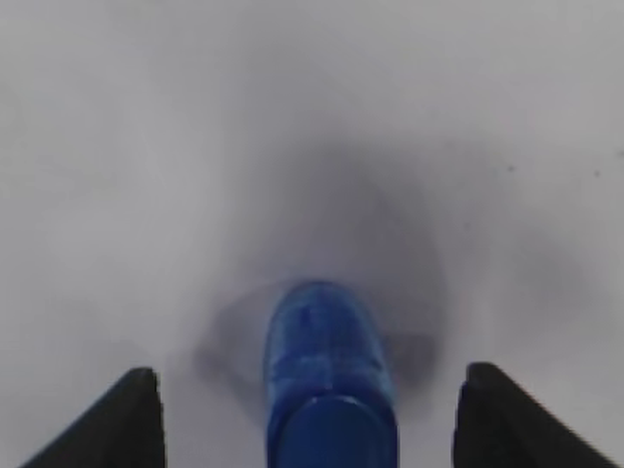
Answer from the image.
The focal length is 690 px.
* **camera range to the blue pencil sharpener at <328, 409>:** 0.096 m
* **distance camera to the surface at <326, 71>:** 0.115 m
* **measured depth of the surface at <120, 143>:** 0.117 m
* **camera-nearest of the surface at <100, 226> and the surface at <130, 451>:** the surface at <130, 451>
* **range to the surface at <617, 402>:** 0.136 m
